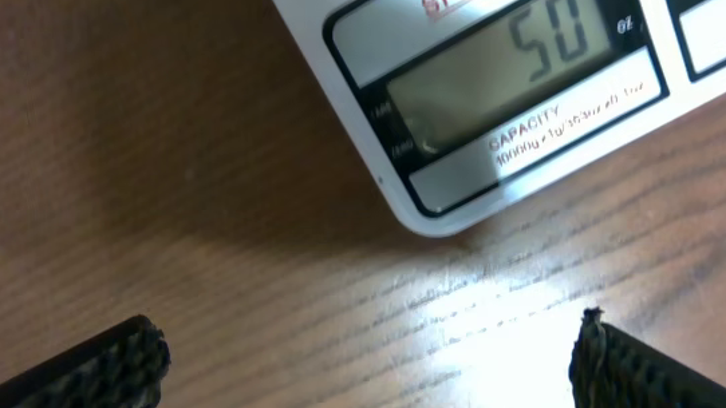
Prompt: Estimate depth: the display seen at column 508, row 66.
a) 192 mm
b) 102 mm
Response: b

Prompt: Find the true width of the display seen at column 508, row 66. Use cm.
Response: 2.1 cm

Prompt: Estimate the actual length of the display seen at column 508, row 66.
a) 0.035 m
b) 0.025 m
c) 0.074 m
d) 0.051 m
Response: d

